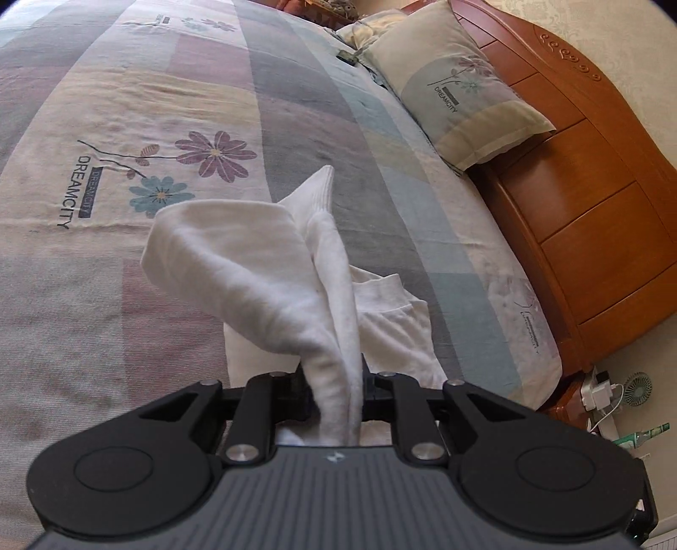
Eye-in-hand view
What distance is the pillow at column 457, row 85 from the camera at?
Maybe 73.0 cm.

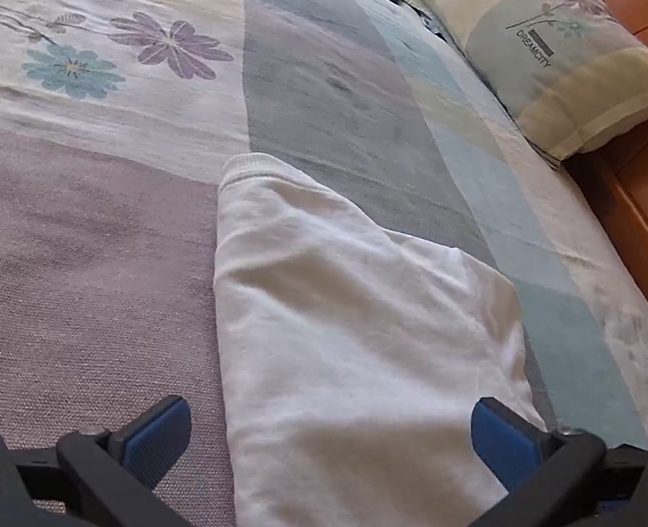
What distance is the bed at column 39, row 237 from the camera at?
Maybe 19.9 cm.

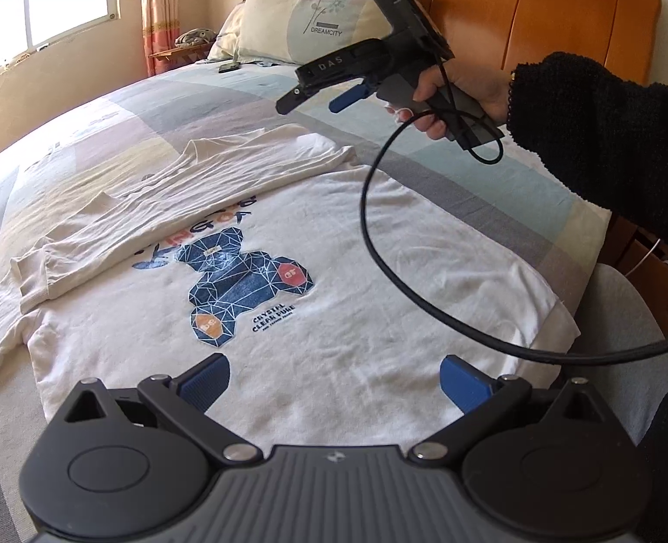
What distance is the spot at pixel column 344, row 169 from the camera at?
Maybe 38.0 cm.

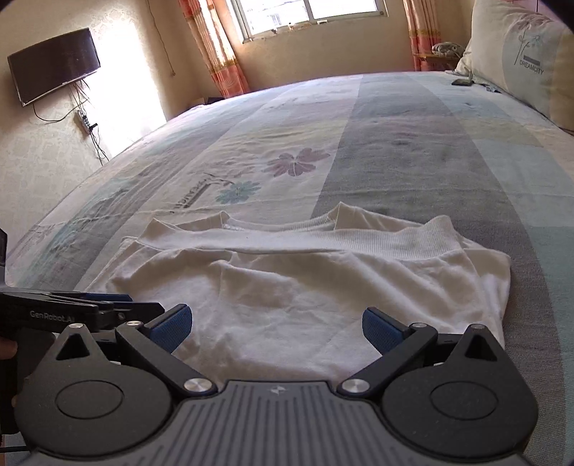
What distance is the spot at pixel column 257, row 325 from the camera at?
Maybe 19.1 cm.

